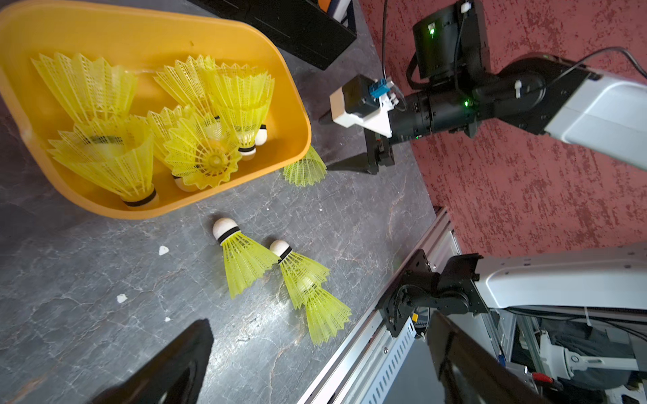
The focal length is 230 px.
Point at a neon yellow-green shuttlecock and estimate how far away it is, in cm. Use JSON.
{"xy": [304, 173], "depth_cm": 36.0}
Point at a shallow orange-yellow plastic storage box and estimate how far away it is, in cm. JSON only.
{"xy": [140, 39], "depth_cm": 21.8}
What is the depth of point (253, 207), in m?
0.305
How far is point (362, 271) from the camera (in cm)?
41.4
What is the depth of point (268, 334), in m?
0.286
